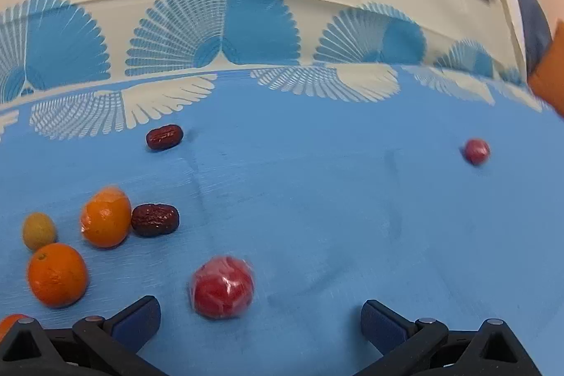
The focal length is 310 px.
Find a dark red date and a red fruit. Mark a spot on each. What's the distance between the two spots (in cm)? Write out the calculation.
Dark red date: pixel (168, 136), depth ≈ 25.3 cm
Red fruit: pixel (223, 286), depth ≈ 13.9 cm
Offset across the image ≈ 12.4 cm
Depth offset = 25.3 - 13.9 = 11.4 cm
Straight-line distance = √(offset across the image² + depth offset²) = √(12.4² + 11.4²) = 16.8 cm
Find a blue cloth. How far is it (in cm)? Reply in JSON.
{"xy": [354, 202], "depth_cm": 21.6}
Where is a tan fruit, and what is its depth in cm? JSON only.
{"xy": [39, 231], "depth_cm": 16.9}
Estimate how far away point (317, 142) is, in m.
0.276
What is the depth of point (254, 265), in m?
0.174
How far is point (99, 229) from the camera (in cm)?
16.9
